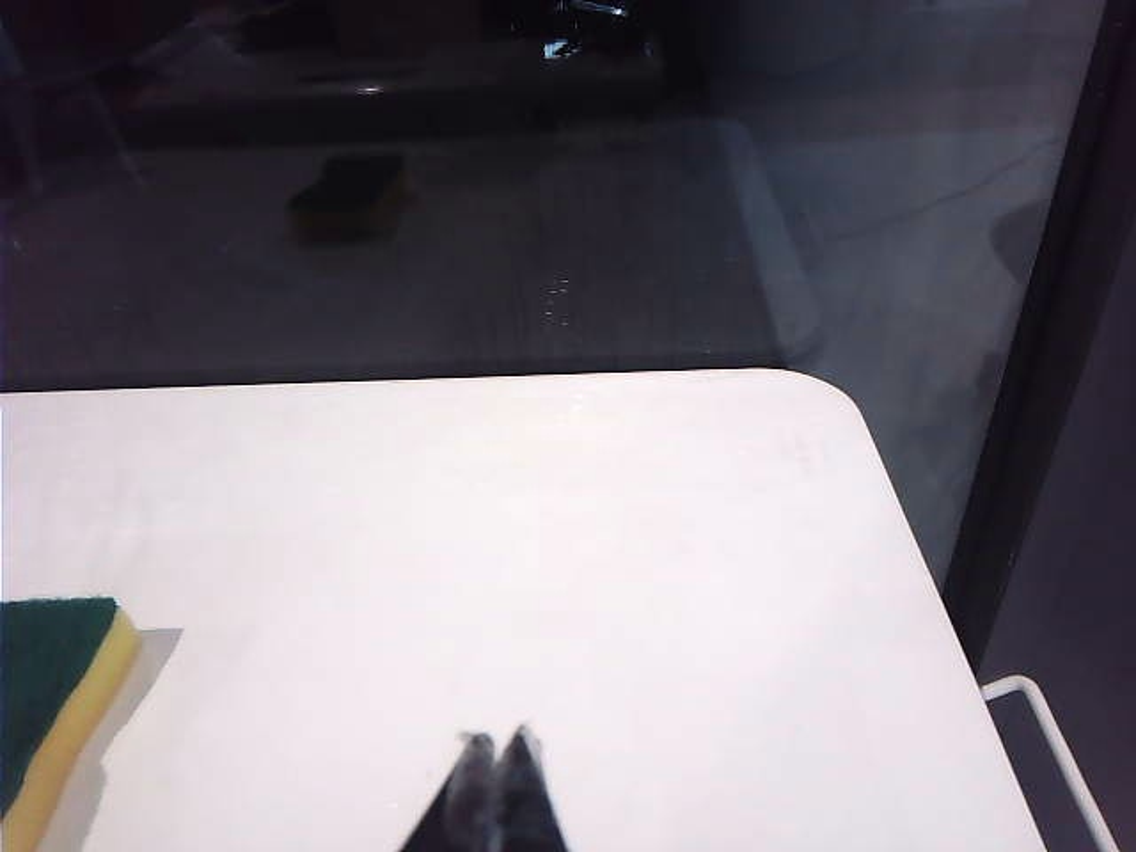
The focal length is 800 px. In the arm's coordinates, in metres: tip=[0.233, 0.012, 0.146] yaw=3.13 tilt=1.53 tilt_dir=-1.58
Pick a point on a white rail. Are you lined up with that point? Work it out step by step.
White rail: pixel (1057, 748)
Where the gripper would land if lowered straight down: below the image
Error right in the image ≈ 0.170 m
Error up in the image ≈ 0.126 m
Image right, in the arm's axes = (cos(yaw), sin(yaw)) = (cos(3.13), sin(3.13)) = (-1.000, 0.012)
Image up, in the arm's axes = (-sin(yaw), cos(yaw)) = (-0.012, -1.000)
Move = error right × image right + error up × image up = 0.170 × (-1.000, 0.012) + 0.126 × (-0.012, -1.000) = (-0.172, -0.124) m
Goal = tip + move = (0.233, 0.012) + (-0.172, -0.124) = (0.061, -0.112) m
Distance to move = √((-0.172)² + (-0.124)²) = 0.212 m
Lined up (within 0.02 m)? 0.212 ≥ 0.02, so no
